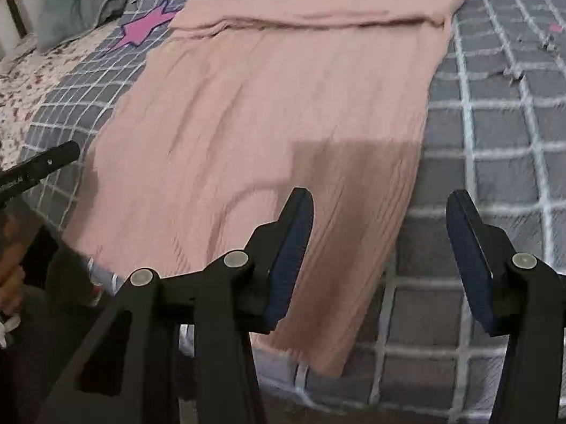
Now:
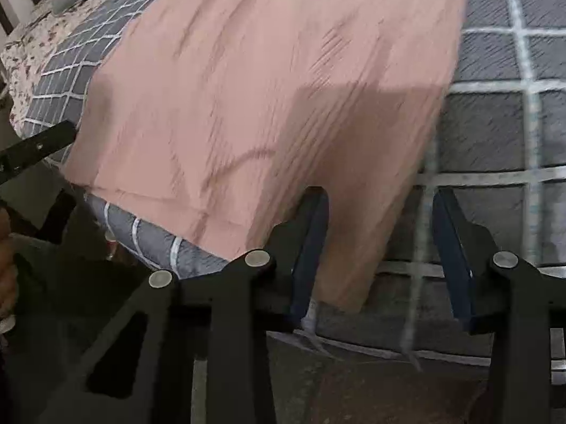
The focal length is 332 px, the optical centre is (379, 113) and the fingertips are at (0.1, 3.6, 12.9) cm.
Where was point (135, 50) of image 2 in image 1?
[127, 129]
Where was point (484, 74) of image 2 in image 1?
[437, 201]
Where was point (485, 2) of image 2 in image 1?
[443, 126]
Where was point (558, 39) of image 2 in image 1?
[502, 162]
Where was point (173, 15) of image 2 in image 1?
[163, 97]
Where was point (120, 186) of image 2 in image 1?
[124, 262]
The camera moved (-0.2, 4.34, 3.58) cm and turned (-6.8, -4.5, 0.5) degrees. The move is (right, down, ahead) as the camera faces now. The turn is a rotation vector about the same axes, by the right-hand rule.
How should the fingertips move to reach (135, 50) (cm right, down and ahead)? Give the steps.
In image 1: (127, 129)
Lens distortion: too large to triangulate
Depth ≈ 23.0 cm
Right of the camera ≈ -21.6 cm
Down from the camera ≈ -5.6 cm
From the fingertips = (right, down, depth) - fingertips = (-21.6, -5.6, 23.0) - (0.1, 3.6, 12.9) = (-21.7, -9.2, 10.1) cm
Would the fingertips close on that exact spot? no
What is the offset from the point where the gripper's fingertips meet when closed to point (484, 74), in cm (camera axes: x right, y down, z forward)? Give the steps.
In image 1: (437, 201)
Lens distortion: small
Corrected for the turn = (437, 201) rotated by (6.8, 4.5, -0.5) degrees = (463, 160)
Shift in y = 160 - 74 = 86 px
Pixels from centre = 160 - 113 = 47 px
Depth = (focal length * move down - pixels from centre * move ahead) / shift = (332 * 4.34 - 47 * 3.58) / 86 = (1440.88 - 168.26) / 86 = 1272.62 / 86 = 14.8 cm
Right of the camera ≈ 4.9 cm
Down from the camera ≈ -1.8 cm
From the fingertips = (right, down, depth) - fingertips = (4.9, -1.8, 14.8) - (0.1, 3.6, 12.9) = (4.8, -5.4, 1.9) cm
Would the fingertips close on that exact spot? no
